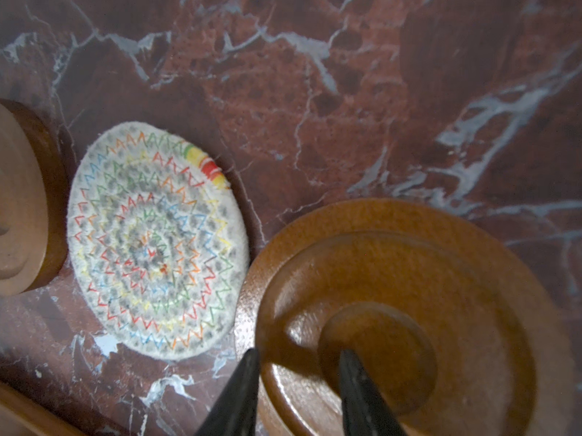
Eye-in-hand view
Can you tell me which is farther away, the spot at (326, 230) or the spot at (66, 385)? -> The spot at (66, 385).
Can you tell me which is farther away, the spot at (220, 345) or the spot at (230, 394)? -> The spot at (220, 345).
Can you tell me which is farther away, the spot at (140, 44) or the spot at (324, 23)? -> The spot at (140, 44).
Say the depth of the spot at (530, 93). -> 72 millimetres.
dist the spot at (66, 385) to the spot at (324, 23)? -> 243 millimetres.
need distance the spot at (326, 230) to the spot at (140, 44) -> 116 millimetres.
